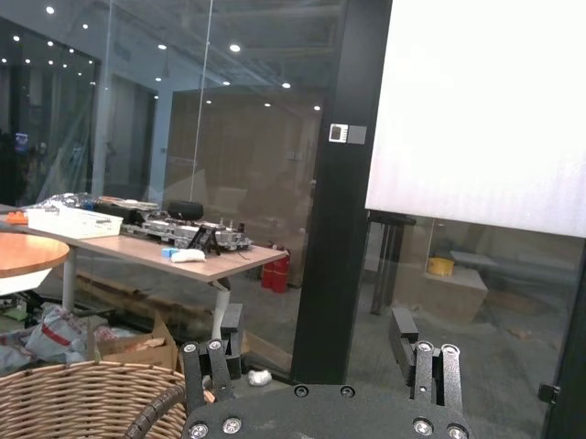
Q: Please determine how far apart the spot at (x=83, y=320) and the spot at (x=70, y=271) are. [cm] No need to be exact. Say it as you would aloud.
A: Twenty-eight centimetres.
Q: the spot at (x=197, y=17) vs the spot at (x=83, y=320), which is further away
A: The spot at (x=197, y=17).
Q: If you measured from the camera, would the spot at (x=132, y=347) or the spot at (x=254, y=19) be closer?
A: The spot at (x=132, y=347).
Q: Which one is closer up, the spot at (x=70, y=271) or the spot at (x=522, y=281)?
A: The spot at (x=522, y=281).
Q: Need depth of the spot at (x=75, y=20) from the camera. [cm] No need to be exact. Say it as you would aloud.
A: Two hundred eighty-seven centimetres.
